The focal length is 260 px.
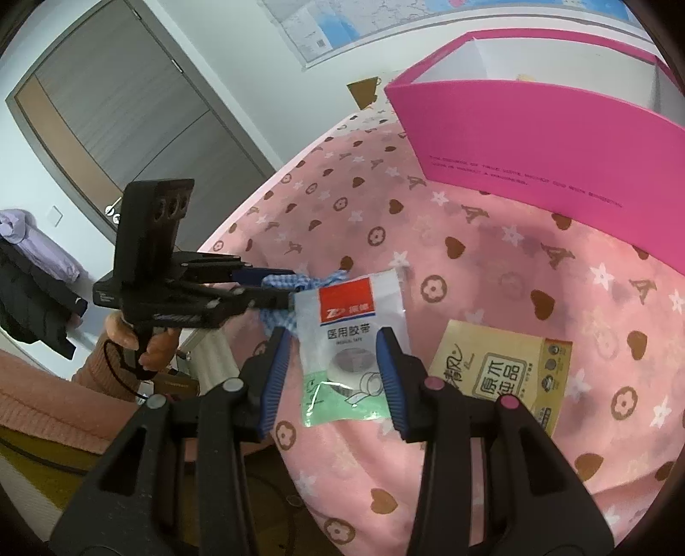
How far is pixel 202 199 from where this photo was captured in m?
1.235

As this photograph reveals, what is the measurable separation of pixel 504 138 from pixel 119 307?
0.943 feet

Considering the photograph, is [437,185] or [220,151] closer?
[437,185]

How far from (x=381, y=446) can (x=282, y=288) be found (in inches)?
5.37

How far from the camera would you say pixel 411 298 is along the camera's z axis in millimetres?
173

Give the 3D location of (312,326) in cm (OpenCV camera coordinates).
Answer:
(-1.3, 3.7, 16.5)

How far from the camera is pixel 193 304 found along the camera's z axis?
0.157 m

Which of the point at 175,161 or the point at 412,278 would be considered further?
the point at 175,161

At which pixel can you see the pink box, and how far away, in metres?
[534, 141], 0.115 metres

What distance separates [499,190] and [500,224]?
3.2cm

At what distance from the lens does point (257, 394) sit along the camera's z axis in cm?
7.4

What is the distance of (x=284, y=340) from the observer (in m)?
0.109

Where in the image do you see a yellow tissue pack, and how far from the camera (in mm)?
(501, 372), 94 mm

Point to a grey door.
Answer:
(128, 107)

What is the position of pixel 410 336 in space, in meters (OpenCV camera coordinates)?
(0.048, 0.043, 0.156)

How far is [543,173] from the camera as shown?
12.7 centimetres

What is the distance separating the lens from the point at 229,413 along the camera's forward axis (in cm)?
6.3

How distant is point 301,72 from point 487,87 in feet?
2.347

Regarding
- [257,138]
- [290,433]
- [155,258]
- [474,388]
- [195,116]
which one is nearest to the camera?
[474,388]

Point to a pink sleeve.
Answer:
[94, 368]

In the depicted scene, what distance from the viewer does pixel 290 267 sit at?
10.32 inches
